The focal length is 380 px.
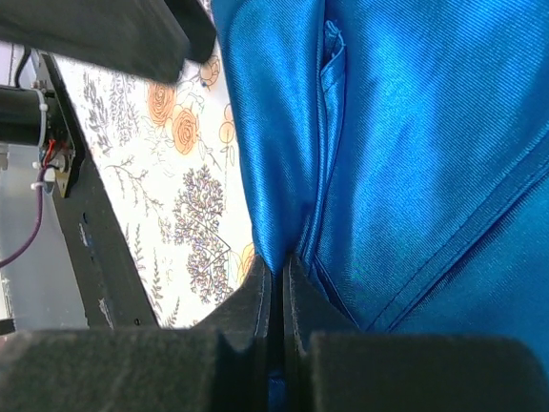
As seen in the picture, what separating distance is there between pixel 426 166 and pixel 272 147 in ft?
0.176

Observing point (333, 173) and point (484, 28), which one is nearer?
point (484, 28)

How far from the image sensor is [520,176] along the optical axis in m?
0.096

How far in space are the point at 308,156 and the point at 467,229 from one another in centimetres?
5.9

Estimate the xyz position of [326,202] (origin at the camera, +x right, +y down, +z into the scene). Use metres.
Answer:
(0.020, -0.001, 0.140)

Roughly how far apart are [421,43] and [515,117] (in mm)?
37

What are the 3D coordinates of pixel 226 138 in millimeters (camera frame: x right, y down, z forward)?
(-25, -35, 195)

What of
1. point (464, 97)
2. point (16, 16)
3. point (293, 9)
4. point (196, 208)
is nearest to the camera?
point (16, 16)

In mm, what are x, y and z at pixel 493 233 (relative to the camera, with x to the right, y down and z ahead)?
(61, 8, 102)

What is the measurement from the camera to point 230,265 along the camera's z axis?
19.4 centimetres

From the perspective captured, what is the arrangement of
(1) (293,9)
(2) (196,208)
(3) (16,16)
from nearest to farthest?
(3) (16,16) → (1) (293,9) → (2) (196,208)

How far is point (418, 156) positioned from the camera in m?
0.118

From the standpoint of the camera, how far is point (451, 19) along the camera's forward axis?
10.9cm

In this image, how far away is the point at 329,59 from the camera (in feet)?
0.451

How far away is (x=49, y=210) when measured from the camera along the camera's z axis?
0.474 m

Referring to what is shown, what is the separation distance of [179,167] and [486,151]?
173mm

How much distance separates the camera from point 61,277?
43.7 cm

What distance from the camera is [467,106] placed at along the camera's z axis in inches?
4.22

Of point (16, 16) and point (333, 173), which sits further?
point (333, 173)

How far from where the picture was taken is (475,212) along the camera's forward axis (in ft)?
0.346

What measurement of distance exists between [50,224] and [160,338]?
509 millimetres
